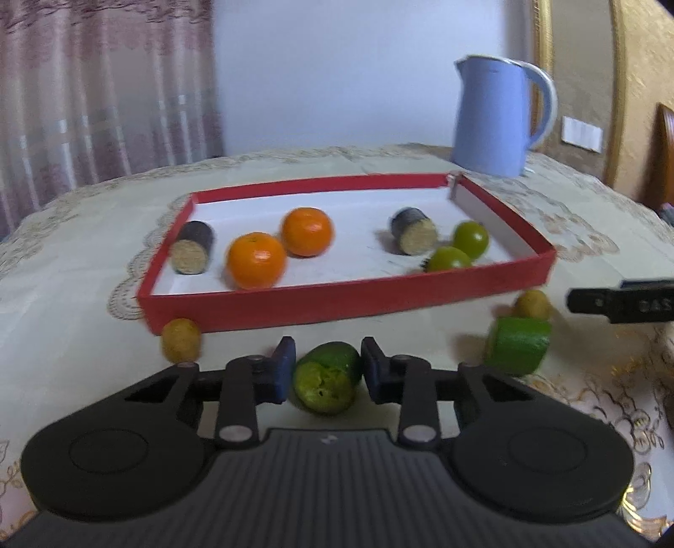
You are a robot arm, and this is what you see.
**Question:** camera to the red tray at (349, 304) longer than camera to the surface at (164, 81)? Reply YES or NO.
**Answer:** NO.

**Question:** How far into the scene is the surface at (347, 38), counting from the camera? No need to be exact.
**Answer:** 92 centimeters, roughly.

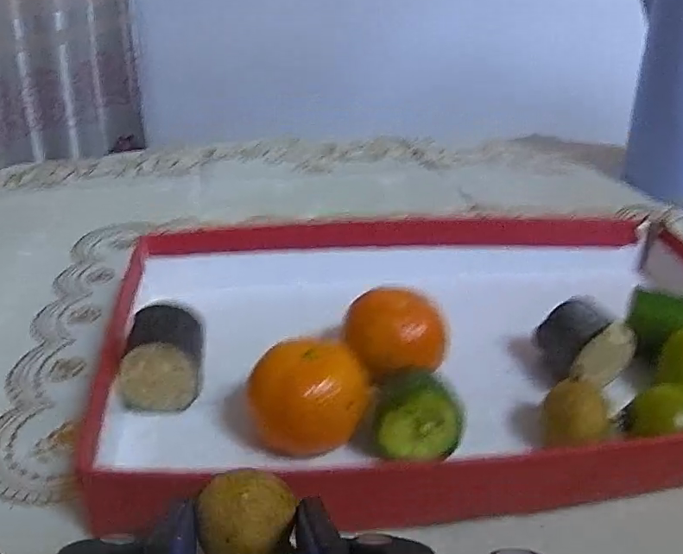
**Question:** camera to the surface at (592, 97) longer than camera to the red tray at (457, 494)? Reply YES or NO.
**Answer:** YES.

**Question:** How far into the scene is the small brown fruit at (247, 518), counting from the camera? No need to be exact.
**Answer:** 13 centimeters, roughly.

